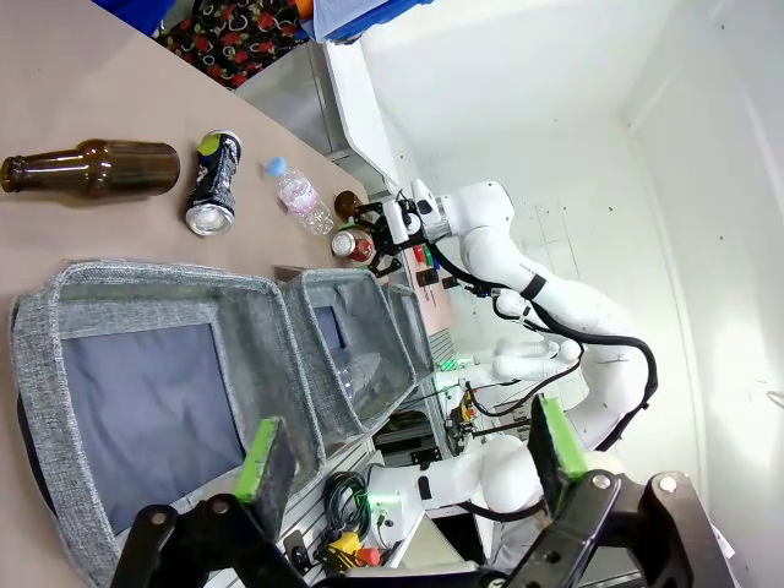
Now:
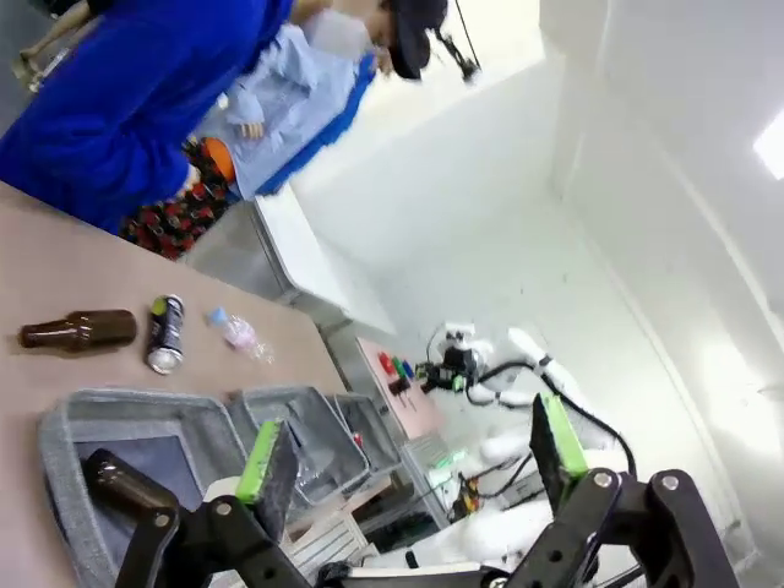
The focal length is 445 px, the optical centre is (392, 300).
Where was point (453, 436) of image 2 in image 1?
[460, 336]
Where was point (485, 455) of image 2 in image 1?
[498, 372]
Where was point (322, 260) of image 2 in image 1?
[381, 125]
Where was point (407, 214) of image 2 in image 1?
[471, 99]
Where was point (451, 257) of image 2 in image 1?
[502, 154]
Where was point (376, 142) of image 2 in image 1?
[464, 17]
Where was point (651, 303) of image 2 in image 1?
[689, 263]
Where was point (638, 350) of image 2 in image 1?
[662, 305]
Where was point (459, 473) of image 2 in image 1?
[467, 382]
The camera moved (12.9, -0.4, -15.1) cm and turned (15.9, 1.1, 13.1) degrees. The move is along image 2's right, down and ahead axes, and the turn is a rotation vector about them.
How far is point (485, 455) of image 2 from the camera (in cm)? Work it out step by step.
Same point in image 1: (498, 372)
Lens distortion: too large to triangulate
Estimated depth: about 211.0 cm
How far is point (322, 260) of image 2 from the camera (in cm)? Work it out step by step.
Same point in image 1: (381, 125)
Lens distortion: too large to triangulate
Estimated depth: about 196.2 cm
